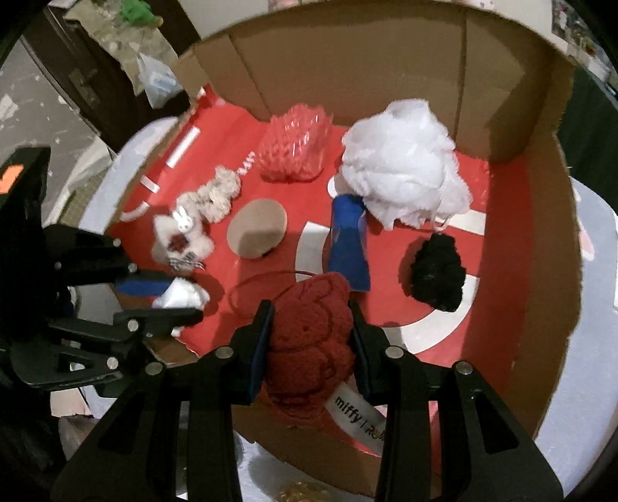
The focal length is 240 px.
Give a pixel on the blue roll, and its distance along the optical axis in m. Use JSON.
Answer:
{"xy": [347, 239], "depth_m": 0.155}

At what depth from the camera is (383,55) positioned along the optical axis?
0.13 m

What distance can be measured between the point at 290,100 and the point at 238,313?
0.22 m

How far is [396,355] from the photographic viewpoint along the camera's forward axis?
7.4 centimetres

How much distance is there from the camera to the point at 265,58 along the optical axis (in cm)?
17.8

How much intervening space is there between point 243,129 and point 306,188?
0.14 m

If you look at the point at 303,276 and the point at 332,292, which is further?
the point at 303,276

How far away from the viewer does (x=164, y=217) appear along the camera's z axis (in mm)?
184

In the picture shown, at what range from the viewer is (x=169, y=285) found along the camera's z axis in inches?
5.45

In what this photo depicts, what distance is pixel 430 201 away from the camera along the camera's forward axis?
127mm

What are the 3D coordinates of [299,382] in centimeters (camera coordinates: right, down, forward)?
(-0.3, 4.9, 7.6)

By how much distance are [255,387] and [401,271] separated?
121 millimetres

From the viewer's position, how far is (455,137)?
0.16 metres

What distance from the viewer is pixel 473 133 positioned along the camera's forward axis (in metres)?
0.15

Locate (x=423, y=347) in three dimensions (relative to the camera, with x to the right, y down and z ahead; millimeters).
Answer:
(73, 64, 127)

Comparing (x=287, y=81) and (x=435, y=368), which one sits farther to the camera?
(x=287, y=81)

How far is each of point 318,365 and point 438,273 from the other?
0.270 feet

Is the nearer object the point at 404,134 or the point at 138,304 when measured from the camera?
the point at 404,134

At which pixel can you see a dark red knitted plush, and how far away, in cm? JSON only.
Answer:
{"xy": [309, 340], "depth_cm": 8.6}
